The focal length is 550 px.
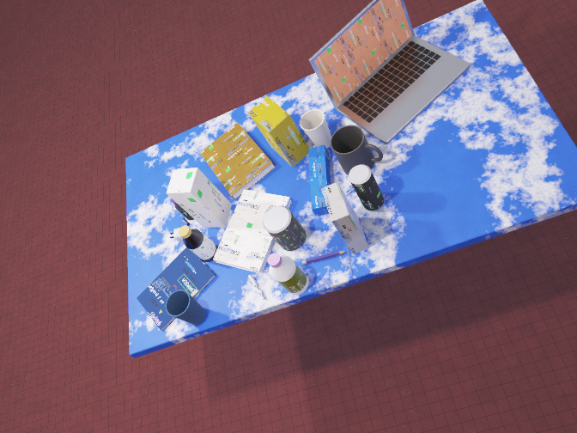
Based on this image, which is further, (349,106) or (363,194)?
(349,106)

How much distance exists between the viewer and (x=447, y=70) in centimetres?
143.9

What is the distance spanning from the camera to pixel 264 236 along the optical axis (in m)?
1.398

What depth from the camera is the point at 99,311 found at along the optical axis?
2364mm

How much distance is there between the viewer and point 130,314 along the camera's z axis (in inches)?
57.78

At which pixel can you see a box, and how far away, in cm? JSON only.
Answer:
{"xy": [279, 131], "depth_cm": 138.2}

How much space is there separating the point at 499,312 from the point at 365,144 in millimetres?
794

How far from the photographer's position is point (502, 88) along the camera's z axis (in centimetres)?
136.6

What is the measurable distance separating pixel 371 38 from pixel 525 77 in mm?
395

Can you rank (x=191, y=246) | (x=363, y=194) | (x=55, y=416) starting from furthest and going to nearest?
(x=55, y=416)
(x=191, y=246)
(x=363, y=194)

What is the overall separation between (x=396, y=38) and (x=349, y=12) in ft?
4.135

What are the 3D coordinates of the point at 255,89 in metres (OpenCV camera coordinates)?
(-0.162, -0.618, 2.655)

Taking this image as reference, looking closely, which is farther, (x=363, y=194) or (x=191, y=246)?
(x=191, y=246)

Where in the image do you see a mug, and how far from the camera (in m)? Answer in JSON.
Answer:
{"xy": [348, 143], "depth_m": 1.413}

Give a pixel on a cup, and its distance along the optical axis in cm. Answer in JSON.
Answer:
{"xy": [319, 132], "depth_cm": 141.9}

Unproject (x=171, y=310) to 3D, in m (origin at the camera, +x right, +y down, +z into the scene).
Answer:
(-0.287, 0.230, 1.324)

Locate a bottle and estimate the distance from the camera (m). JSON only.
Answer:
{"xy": [197, 243], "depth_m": 1.375}

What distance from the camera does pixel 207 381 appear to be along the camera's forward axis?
2.010m

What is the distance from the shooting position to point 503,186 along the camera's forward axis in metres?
1.243

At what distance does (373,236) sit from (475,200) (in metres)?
0.241

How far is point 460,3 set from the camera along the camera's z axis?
2417 millimetres
